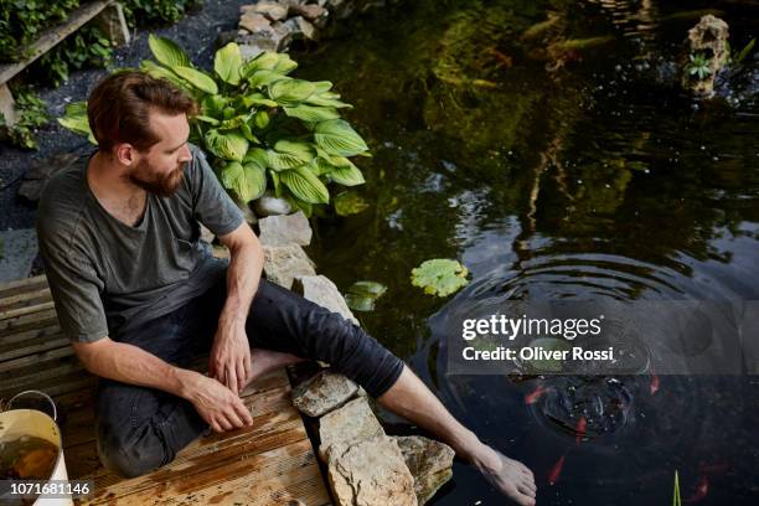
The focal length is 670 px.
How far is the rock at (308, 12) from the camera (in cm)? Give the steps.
Opposite edges: (292, 4), (324, 17)
Real size: about 34.2 cm
Apparent size = sqrt((324 - 292)^2 + (17 - 4)^2) = 35 px
Distance from the camera = focal length * real size / apparent size = 670 * 34.2 / 35 = 654.7 cm
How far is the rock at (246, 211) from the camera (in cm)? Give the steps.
Opposite edges: (238, 200), (252, 224)
Real size: about 15.9 cm
Apparent size = sqrt((252 - 238)^2 + (224 - 200)^2) = 28 px
Distance from the camera = focal length * real size / apparent size = 670 * 15.9 / 28 = 380.5 cm
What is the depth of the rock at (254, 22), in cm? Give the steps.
Opposite edges: (239, 19), (271, 27)
Real size: about 29.6 cm
Apparent size = sqrt((271 - 239)^2 + (27 - 19)^2) = 33 px
Distance from the camera = focal length * real size / apparent size = 670 * 29.6 / 33 = 601.0 cm
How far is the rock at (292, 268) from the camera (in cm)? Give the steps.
Opposite edges: (263, 266), (315, 266)
Real size: about 24.8 cm
Apparent size = 315 - 263 = 52 px
Distance from the camera = focal length * real size / apparent size = 670 * 24.8 / 52 = 319.5 cm
